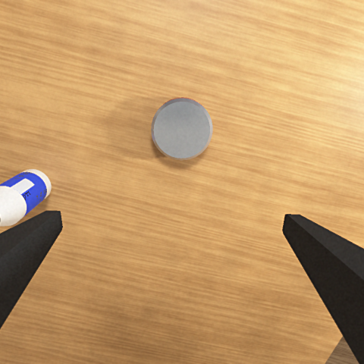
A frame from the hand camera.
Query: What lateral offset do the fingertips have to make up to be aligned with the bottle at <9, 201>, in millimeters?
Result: That's 210 mm to the left.
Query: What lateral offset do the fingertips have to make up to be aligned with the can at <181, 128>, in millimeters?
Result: That's 10 mm to the right.
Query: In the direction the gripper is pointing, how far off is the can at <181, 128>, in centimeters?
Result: 25.8 cm from the fingertips.
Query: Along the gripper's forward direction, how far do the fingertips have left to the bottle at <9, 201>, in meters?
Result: Approx. 0.205 m.
